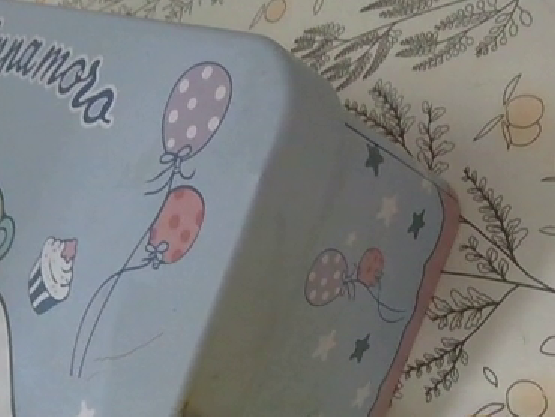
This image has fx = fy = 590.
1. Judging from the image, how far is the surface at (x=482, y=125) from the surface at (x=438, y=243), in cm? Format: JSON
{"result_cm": 3.4}
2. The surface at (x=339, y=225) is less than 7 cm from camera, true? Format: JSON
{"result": false}
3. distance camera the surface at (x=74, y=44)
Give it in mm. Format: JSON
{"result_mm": 131}
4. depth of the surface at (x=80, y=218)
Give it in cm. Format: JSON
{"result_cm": 11.6}
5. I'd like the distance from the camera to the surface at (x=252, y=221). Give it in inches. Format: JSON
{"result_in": 3.6}
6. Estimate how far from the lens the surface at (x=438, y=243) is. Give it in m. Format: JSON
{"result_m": 0.140}
